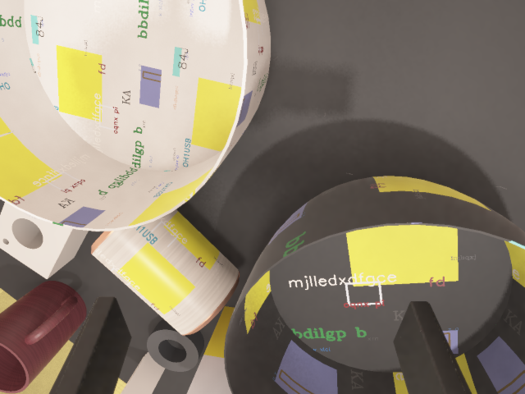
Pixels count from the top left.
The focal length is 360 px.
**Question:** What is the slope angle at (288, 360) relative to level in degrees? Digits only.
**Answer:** 80

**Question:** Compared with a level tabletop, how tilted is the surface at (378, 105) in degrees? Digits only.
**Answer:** 0

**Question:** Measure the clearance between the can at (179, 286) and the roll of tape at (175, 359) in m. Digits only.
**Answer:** 0.04

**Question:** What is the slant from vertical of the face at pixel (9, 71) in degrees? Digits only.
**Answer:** 4

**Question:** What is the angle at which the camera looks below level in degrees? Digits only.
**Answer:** 65

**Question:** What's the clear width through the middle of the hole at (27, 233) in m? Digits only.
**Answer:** 0.03

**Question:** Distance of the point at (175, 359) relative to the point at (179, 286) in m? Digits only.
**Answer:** 0.16

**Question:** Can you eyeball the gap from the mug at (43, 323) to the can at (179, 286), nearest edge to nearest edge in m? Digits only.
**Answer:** 0.09

